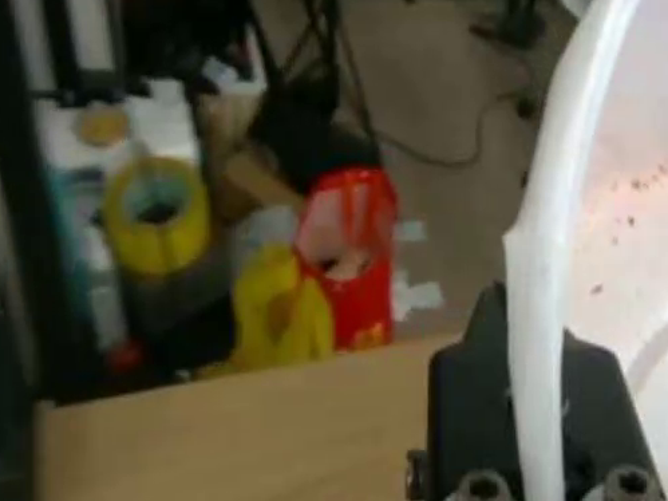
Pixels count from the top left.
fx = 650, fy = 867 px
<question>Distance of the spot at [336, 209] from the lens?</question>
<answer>About 160.4 cm.</answer>
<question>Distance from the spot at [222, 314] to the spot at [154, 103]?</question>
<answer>35.7 cm</answer>
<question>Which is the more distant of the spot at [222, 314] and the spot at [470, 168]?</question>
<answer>The spot at [470, 168] is further away.</answer>
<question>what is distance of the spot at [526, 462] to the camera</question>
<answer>The camera is 10.2 cm from the spot at [526, 462].</answer>
